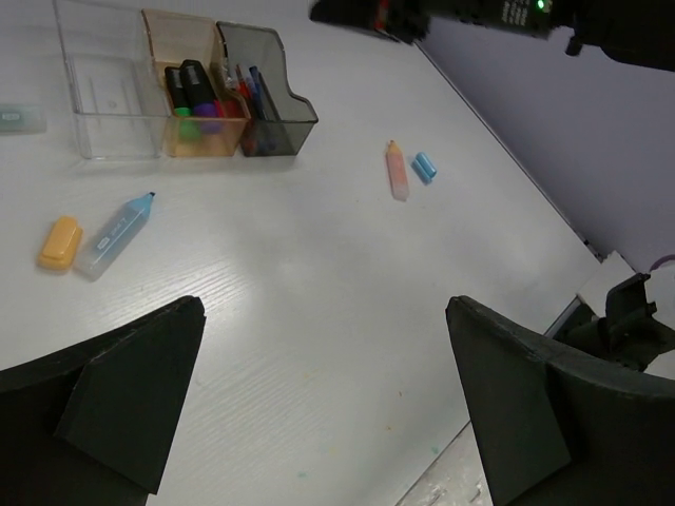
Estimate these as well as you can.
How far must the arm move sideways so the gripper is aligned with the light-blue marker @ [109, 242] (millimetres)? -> left 198 millimetres
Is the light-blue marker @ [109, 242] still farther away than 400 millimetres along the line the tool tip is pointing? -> no
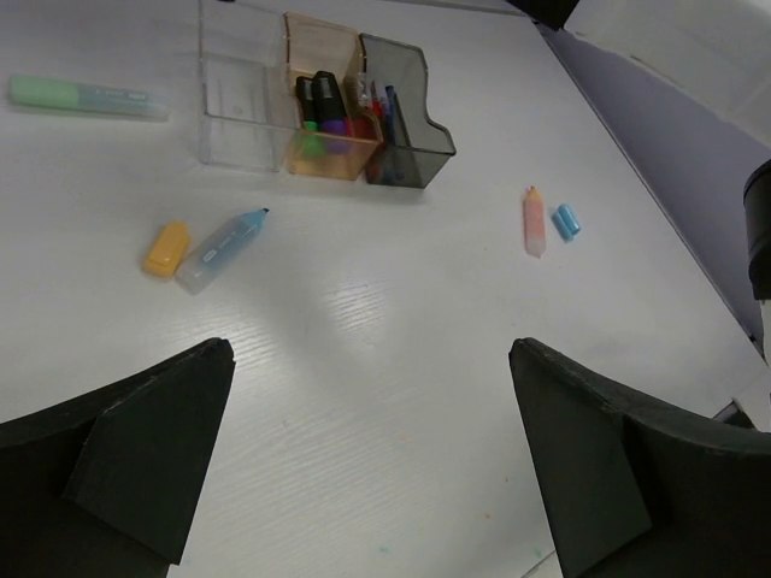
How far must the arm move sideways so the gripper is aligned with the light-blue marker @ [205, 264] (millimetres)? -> left 141 millimetres
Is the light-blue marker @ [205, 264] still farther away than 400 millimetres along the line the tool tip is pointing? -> no
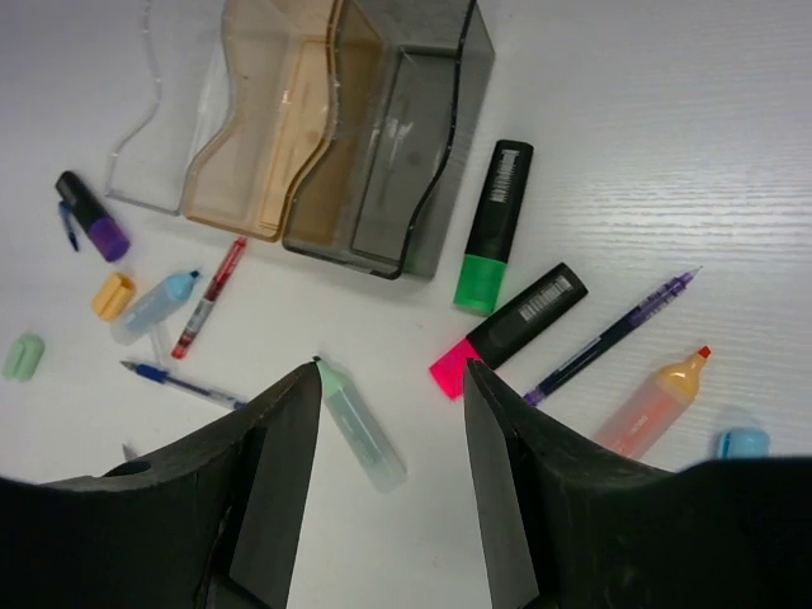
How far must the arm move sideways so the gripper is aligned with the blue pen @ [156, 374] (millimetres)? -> left 202 millimetres
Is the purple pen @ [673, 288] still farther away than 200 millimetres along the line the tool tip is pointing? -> no
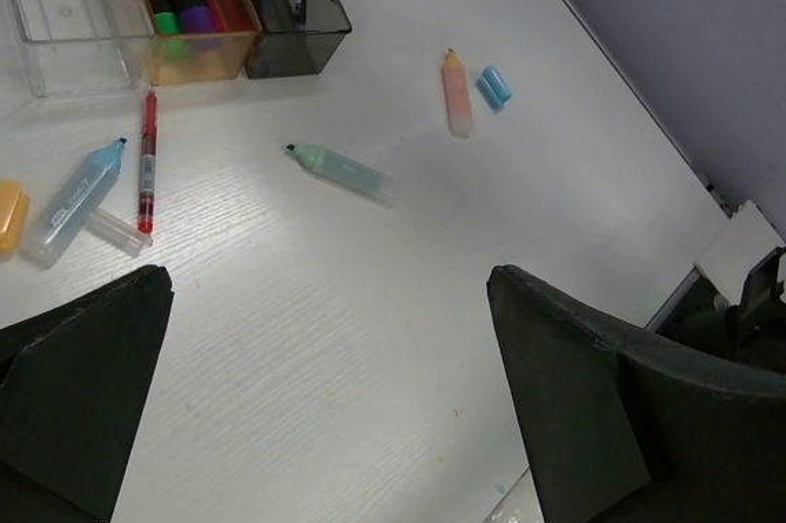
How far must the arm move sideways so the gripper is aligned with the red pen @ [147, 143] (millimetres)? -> left 141 millimetres
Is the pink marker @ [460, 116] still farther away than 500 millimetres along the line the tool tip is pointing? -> no
